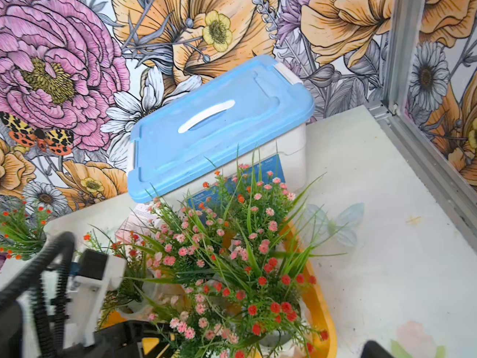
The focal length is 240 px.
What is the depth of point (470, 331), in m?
0.301
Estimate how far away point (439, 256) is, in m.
0.356
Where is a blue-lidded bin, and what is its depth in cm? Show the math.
Location: (216, 124)
Edge pixels: (130, 138), (307, 119)
Size in pixels = √((307 - 130)² + (138 - 119)²) = 178 px
Real size ≈ 31.9 cm
Depth = focal length · real size / size in pixels = 240 · 31.9 / 178 = 43.0 cm
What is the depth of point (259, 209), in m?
0.317
